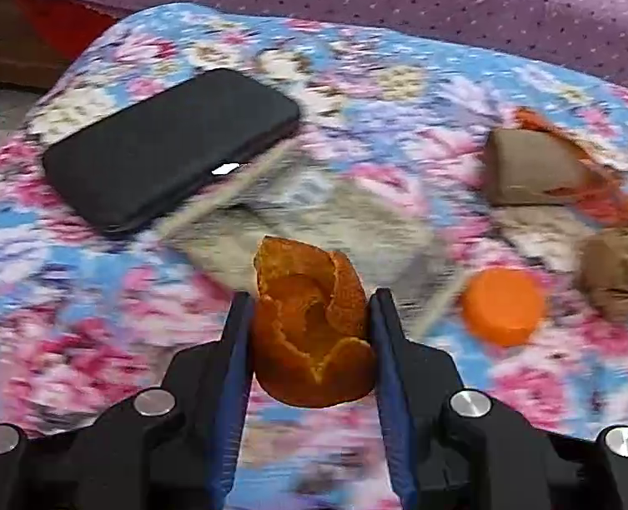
Operator: In terms of depth, which comes first from the camera: pixel (12, 46) or pixel (87, 353)?
Options: pixel (12, 46) | pixel (87, 353)
Robot: pixel (87, 353)
Operator: Give the 3D distance separating pixel (525, 402) and pixel (574, 157).
Options: 15.2 cm | 44.0 cm | 25.9 cm | 75.0 cm
Robot: 15.2 cm
Operator: closer to camera: pixel (276, 112) or pixel (414, 452)?
Options: pixel (276, 112) | pixel (414, 452)
Robot: pixel (414, 452)
